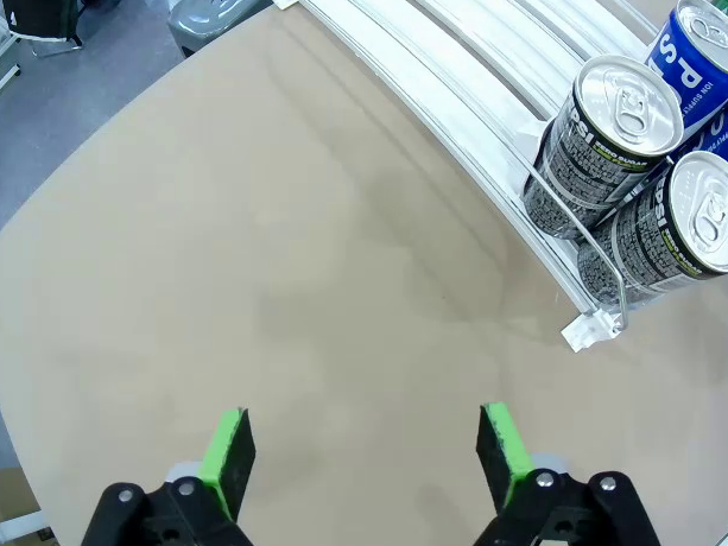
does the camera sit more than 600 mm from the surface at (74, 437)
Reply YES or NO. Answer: NO
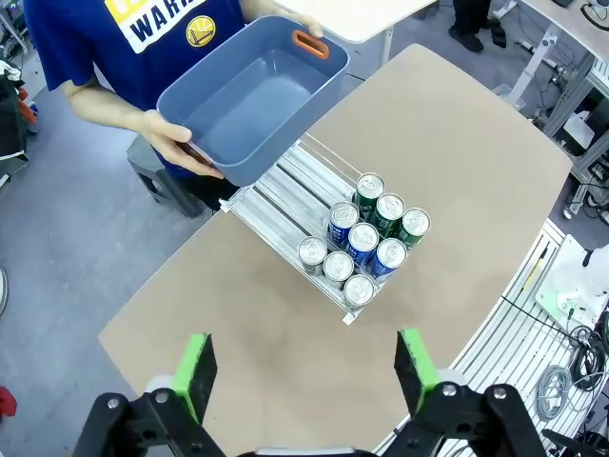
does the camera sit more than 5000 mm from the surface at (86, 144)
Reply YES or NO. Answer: NO
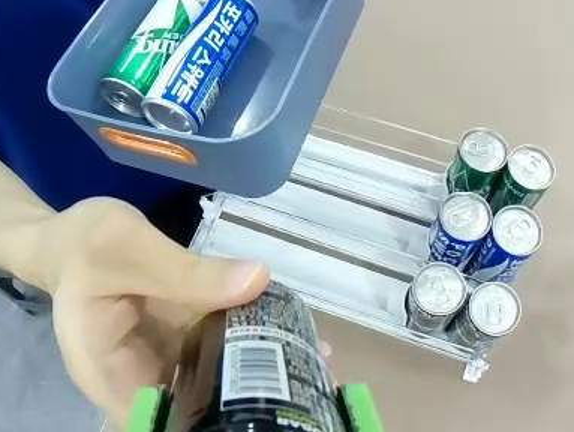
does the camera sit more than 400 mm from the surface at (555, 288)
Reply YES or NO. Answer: YES
